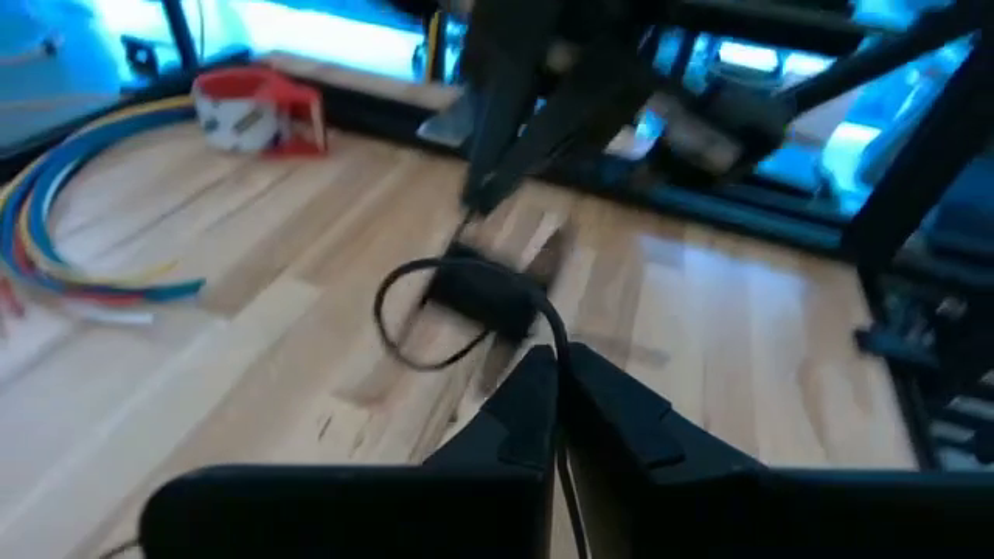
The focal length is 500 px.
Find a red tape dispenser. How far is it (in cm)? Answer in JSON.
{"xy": [260, 115], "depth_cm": 49.0}
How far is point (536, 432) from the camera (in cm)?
6.6
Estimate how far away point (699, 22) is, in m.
0.764
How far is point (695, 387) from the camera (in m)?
0.344
